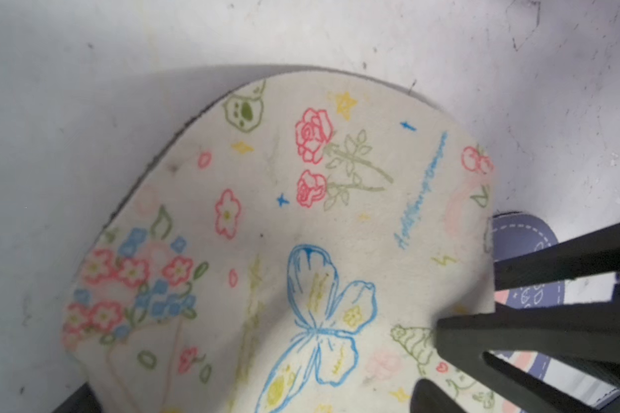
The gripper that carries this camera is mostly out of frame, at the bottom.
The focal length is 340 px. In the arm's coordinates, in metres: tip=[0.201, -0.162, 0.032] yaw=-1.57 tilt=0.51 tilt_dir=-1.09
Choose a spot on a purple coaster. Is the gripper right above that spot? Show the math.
Purple coaster: at (524, 234)
Going straight down, the gripper lands at: (258, 386)
Offset right in the picture: about 0.159 m
Offset up in the picture: about 0.018 m
Picture right, in the arm's axes = (cos(yaw), sin(yaw)) = (cos(-1.57), sin(-1.57)) = (0.001, -1.000)
Picture up, in the arm's axes = (-sin(yaw), cos(yaw)) = (1.000, 0.001)
Move = offset right * picture right + offset up * picture up = 0.159 * (0.001, -1.000) + 0.018 * (1.000, 0.001) = (0.018, -0.159) m
New position = tip + move = (0.201, -0.162) + (0.018, -0.159) = (0.219, -0.321) m
Length of the move = sqrt(0.018^2 + (-0.159)^2) = 0.160 m
Lined up (within 0.02 m)? 0.160 >= 0.02, so no
